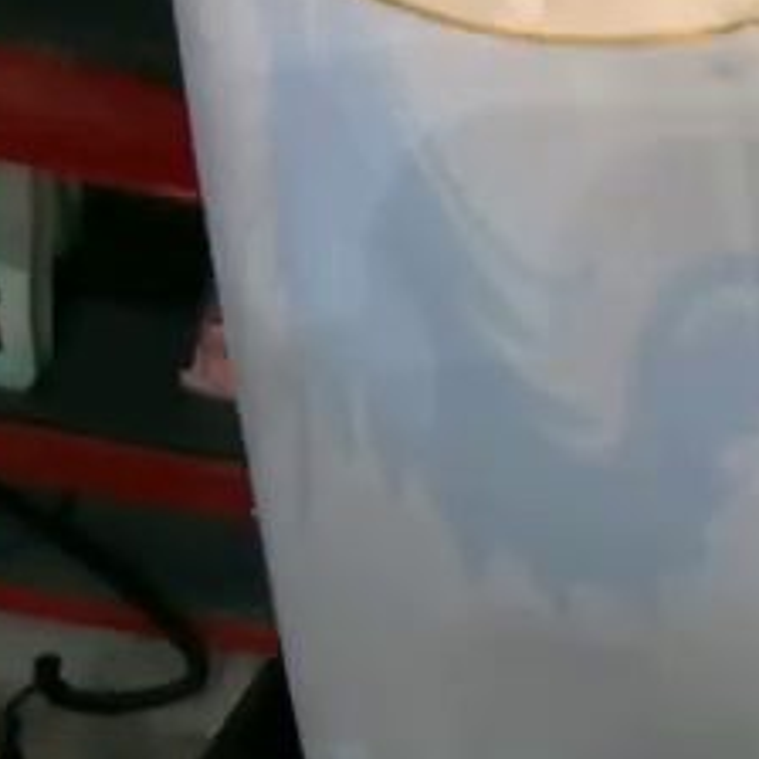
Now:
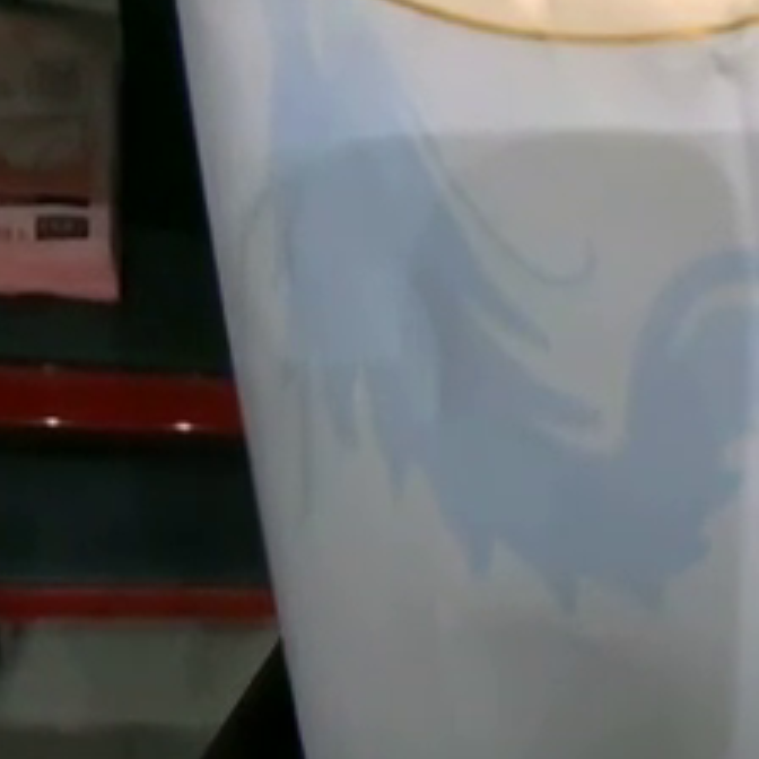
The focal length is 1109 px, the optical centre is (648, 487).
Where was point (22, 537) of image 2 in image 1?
[244, 579]
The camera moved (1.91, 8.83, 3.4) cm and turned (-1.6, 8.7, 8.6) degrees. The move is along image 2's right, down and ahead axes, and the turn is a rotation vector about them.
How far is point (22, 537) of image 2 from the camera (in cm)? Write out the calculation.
Same point in image 1: (244, 579)
Lens distortion: small
Corrected for the turn = (244, 579) rotated by (1.6, -8.7, -8.6) degrees = (60, 630)
Parallax in y = 630 - 537 = 93 px
Pixels from centre = 630 - 487 = 143 px
Depth = (focal length * move down - pixels from centre * move ahead) / parallax = (1109 * 8.83 - 143 * 3.4) / 93 = (9792.47 - 486.2) / 93 = 9306.27 / 93 = 100.1 cm
